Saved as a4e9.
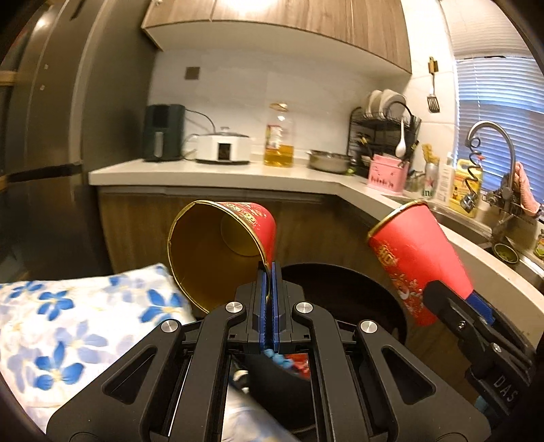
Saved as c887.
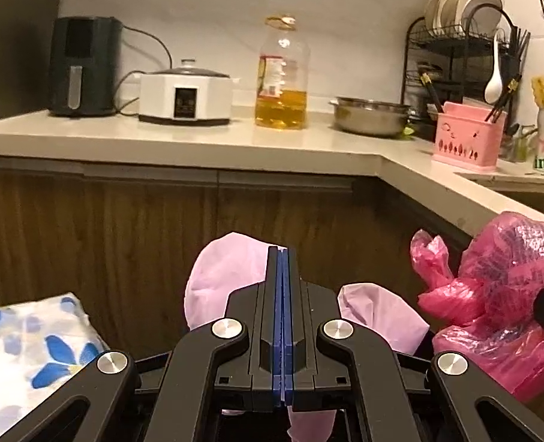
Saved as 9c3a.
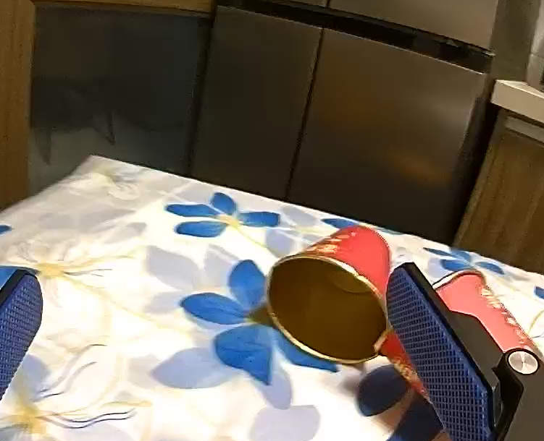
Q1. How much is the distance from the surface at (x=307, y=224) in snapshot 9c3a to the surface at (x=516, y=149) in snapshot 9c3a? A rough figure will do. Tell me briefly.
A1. Around 63 centimetres, point to point.

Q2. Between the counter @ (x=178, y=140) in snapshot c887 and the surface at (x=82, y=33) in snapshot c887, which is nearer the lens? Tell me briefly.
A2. I'd say the counter @ (x=178, y=140) in snapshot c887.

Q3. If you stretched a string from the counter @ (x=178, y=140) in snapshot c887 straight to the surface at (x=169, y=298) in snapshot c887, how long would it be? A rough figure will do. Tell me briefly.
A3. It comes to 37 centimetres.

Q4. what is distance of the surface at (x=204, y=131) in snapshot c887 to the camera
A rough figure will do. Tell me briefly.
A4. Approximately 83 centimetres.

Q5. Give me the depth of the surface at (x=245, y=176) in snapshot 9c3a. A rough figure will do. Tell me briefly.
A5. 113 centimetres or so.

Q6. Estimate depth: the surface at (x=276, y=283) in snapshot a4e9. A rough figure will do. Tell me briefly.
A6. It's 10 centimetres away.

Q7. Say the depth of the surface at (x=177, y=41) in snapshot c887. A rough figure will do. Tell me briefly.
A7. Estimated at 110 centimetres.

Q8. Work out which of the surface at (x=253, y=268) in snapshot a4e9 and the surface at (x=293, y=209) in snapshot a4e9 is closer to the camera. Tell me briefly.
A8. The surface at (x=253, y=268) in snapshot a4e9, it seems.

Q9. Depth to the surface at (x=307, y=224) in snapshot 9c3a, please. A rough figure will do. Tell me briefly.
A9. The surface at (x=307, y=224) in snapshot 9c3a sits about 42 centimetres away.

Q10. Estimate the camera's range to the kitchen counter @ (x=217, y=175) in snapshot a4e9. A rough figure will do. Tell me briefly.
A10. It's 67 centimetres away.

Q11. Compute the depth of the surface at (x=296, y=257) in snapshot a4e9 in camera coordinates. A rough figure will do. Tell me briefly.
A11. The surface at (x=296, y=257) in snapshot a4e9 sits about 85 centimetres away.

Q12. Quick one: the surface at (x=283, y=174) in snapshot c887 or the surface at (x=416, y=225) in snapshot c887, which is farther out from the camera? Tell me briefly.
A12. The surface at (x=283, y=174) in snapshot c887 is further.

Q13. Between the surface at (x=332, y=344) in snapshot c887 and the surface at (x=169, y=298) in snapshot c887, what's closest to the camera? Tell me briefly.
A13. The surface at (x=332, y=344) in snapshot c887 is in front.

